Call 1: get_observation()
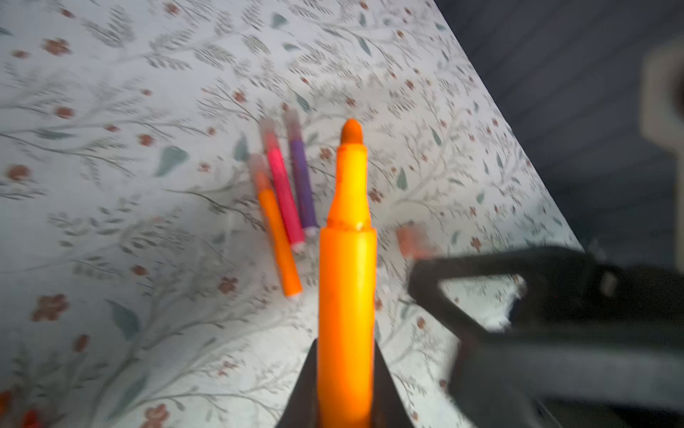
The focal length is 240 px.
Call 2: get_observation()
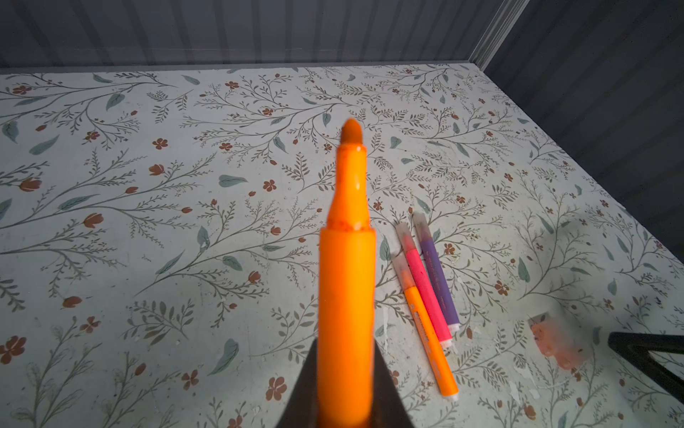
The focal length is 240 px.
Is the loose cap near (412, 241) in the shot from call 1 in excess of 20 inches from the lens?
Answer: No.
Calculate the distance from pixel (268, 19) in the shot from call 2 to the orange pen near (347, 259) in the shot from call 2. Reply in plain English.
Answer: They're about 19.4 inches apart.
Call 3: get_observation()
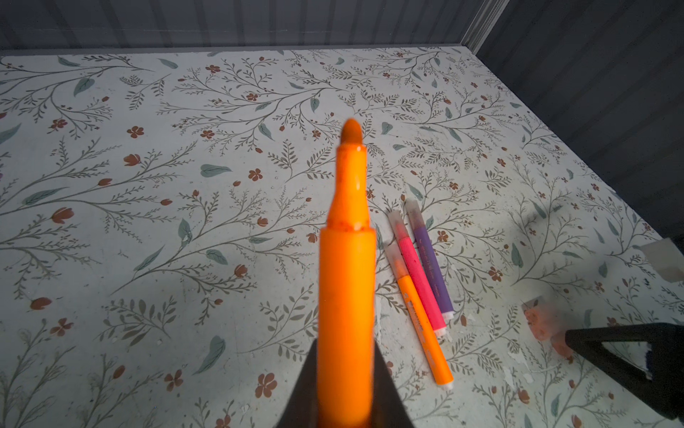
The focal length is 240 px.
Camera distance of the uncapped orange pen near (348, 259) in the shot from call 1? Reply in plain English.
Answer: It's 2.2 inches away.
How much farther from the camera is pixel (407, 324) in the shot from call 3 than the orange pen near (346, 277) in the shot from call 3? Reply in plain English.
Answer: 7.3 inches more distance.
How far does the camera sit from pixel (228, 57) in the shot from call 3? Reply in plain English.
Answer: Its depth is about 14.8 inches.
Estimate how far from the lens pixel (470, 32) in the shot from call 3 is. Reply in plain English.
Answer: About 25.1 inches.
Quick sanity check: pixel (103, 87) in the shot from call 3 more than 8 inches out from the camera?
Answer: Yes.
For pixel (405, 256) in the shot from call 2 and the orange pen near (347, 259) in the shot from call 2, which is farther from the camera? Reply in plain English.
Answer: Pixel (405, 256) in the shot from call 2 is farther.
